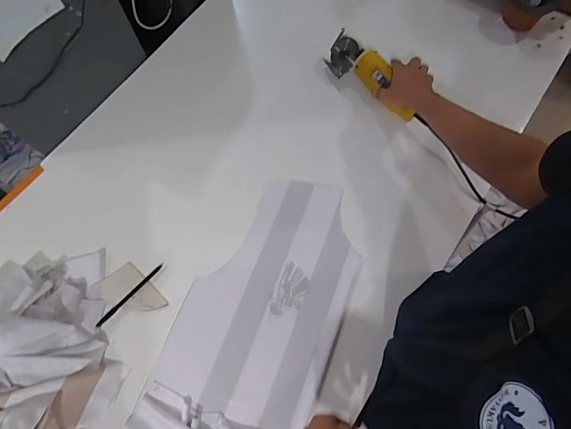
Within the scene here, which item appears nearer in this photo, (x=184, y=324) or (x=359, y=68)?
(x=184, y=324)

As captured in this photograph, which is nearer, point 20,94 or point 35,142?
point 20,94

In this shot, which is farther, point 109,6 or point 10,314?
point 109,6

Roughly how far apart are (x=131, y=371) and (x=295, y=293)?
0.308 m

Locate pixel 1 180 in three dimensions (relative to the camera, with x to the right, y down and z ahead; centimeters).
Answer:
(-109.9, -13.0, 139.9)

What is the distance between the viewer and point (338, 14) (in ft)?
3.017

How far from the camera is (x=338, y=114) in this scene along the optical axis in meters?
0.787

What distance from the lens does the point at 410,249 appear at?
67.9cm

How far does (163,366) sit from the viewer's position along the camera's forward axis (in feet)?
2.012

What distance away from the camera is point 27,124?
26.36 inches

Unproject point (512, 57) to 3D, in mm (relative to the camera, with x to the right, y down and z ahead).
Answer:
(528, -363, 839)

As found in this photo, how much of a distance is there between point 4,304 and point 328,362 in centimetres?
53.5

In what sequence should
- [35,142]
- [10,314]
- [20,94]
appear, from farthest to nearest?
[35,142], [20,94], [10,314]

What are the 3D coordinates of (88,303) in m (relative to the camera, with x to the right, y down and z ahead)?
(-0.347, 0.156, 0.637)

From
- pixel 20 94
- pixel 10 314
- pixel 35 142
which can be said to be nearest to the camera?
pixel 10 314

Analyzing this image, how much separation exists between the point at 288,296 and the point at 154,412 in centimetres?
28.4

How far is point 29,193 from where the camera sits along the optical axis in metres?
0.732

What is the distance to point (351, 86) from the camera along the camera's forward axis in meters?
0.782

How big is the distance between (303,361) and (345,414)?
0.103 m

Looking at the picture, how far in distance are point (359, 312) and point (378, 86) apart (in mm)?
454

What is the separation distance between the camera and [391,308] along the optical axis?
656 mm

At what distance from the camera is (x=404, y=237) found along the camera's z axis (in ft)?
2.243

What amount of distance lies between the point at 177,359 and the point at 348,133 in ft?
1.806
